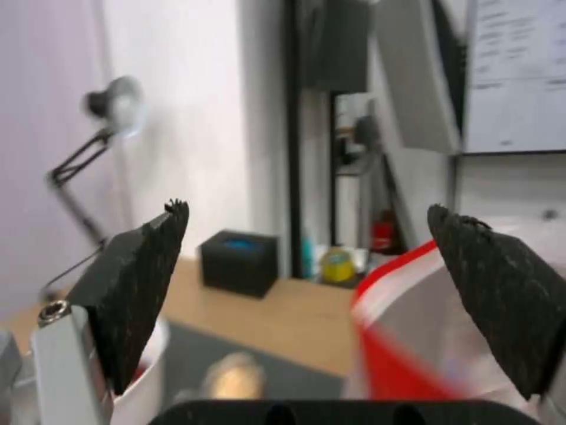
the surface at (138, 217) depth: 106.7cm
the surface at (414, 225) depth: 287.5cm
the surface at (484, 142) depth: 231.4cm
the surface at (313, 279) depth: 109.8cm
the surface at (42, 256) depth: 104.9cm
